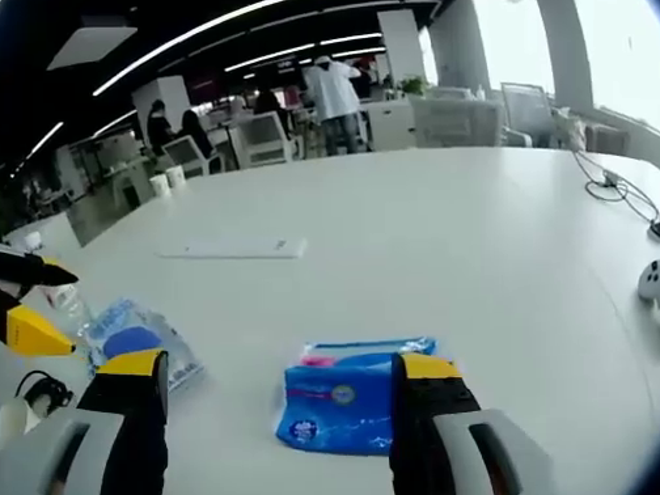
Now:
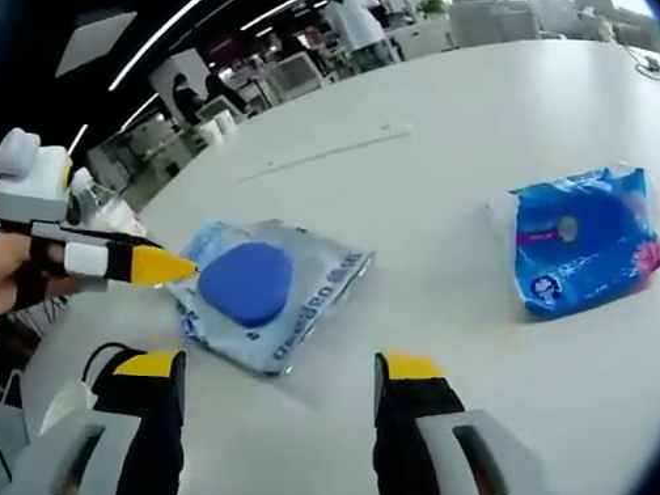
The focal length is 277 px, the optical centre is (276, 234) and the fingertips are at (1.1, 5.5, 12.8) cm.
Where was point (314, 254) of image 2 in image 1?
[175, 354]
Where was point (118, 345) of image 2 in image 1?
[43, 373]
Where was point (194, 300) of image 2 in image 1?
[99, 358]
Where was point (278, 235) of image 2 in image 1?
[160, 329]
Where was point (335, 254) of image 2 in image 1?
[186, 359]
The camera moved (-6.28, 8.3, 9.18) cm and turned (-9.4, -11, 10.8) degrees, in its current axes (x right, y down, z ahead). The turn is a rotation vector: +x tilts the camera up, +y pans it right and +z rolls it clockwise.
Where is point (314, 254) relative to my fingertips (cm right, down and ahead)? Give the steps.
Same point in image 1: (175, 354)
Lens distortion: too large to triangulate
Estimated depth ≈ 21.0 cm
Right of the camera = (x - centre x) · depth / focal length = (314 - 276) · 21.0 / 277 = 2.9 cm
Down from the camera = (y - centre y) · depth / focal length = (254 - 234) · 21.0 / 277 = 1.5 cm
From the fingertips = (right, down, depth) - fingertips = (2.9, 1.5, 21.0) - (1.1, 5.5, 12.8) = (1.8, -4.0, 8.2) cm
Between the fingers? no
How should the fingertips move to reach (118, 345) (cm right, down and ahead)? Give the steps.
Same point in image 1: (43, 373)
Lens distortion: too large to triangulate
Estimated depth ≈ 22.9 cm
Right of the camera ≈ -15.9 cm
Down from the camera ≈ 11.2 cm
From the fingertips = (right, down, depth) - fingertips = (-15.9, 11.2, 22.9) - (1.1, 5.5, 12.8) = (-17.0, 5.7, 10.1) cm
Between the fingers? no
